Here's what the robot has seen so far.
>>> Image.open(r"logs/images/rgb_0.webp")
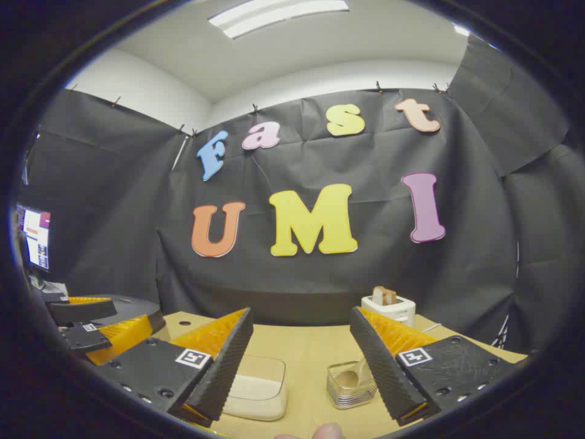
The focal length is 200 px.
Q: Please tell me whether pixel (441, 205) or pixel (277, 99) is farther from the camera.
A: pixel (277, 99)
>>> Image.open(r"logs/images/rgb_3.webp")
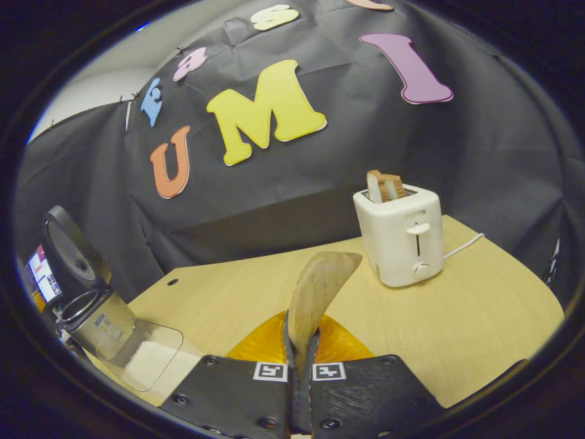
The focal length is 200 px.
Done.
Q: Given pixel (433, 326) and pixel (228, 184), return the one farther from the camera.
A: pixel (228, 184)
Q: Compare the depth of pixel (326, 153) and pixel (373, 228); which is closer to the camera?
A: pixel (373, 228)
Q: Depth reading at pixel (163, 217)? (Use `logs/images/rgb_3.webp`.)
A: approximately 845 millimetres
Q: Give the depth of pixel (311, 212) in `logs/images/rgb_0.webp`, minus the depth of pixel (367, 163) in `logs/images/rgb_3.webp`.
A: 363 millimetres
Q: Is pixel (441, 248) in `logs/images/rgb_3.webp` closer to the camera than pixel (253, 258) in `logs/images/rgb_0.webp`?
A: yes
